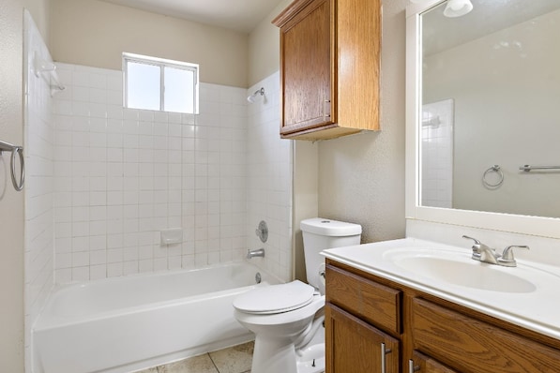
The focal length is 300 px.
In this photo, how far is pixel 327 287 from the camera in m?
1.32

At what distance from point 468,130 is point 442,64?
36cm

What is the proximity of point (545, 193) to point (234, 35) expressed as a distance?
9.10 ft

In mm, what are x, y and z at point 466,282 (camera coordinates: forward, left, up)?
(1126, -702, -361)

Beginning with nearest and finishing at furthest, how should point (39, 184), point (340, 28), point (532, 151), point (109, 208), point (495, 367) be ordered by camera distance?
point (495, 367), point (532, 151), point (340, 28), point (39, 184), point (109, 208)

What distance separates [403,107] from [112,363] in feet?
7.30

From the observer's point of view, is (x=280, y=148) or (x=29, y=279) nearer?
(x=29, y=279)

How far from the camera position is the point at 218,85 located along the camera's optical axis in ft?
9.51

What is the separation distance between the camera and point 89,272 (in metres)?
2.45

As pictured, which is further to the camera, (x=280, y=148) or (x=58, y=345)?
(x=280, y=148)

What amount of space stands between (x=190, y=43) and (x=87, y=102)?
3.34ft

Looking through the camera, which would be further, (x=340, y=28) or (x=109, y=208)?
(x=109, y=208)

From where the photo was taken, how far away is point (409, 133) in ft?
5.04

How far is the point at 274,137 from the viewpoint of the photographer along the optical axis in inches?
98.4

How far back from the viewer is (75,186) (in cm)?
240

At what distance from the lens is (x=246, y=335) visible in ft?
7.23

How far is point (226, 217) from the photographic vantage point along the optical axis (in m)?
2.96

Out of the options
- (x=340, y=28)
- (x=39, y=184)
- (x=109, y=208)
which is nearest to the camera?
(x=340, y=28)

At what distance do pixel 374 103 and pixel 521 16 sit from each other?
69 cm

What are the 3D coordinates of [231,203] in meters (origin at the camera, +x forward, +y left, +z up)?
(2.98, 0.48, -0.17)

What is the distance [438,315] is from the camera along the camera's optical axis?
0.85 meters

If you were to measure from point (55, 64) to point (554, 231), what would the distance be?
312 centimetres

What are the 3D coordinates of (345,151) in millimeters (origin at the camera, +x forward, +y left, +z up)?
(1993, -436, 233)
